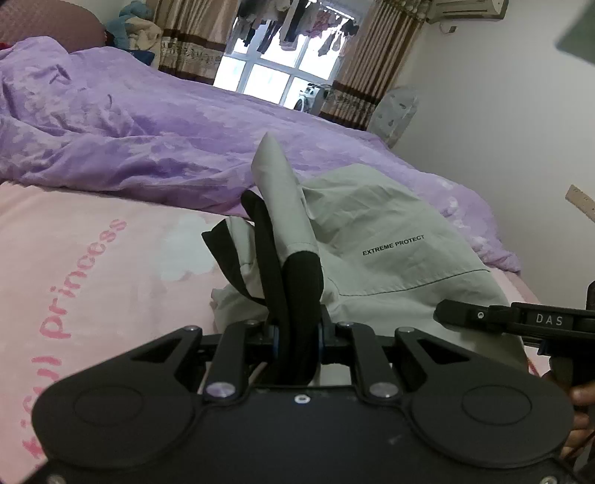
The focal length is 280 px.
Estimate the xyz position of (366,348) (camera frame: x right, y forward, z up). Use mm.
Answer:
(19, 81, -33)

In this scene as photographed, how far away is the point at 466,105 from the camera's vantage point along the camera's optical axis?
1.609 metres

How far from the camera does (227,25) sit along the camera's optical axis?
5.224 feet

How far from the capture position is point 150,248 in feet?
1.005

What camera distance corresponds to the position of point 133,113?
1.507 feet

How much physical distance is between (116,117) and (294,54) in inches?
128.37

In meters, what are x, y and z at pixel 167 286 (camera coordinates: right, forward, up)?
(-0.147, 0.274, -0.046)

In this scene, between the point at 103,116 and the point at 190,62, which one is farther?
the point at 190,62

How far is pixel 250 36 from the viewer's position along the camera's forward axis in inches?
98.40

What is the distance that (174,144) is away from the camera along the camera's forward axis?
1.462 feet

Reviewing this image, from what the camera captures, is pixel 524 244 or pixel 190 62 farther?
pixel 190 62

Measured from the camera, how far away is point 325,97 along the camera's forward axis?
2294mm

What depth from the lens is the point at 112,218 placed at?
0.315 metres

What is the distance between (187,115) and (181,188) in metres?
0.277

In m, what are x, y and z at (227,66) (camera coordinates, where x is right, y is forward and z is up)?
(-0.975, 2.943, 2.258)

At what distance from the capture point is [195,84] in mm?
1319

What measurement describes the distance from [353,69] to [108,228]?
94.26 inches

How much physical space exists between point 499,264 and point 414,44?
2.432m

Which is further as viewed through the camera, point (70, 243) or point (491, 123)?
point (491, 123)

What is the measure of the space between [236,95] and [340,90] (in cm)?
113.3

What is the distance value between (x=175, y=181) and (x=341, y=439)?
16.12 inches

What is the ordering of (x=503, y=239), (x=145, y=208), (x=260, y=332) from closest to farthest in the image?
(x=260, y=332)
(x=145, y=208)
(x=503, y=239)

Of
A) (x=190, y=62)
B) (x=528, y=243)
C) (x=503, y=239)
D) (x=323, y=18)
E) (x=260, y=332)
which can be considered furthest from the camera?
(x=323, y=18)
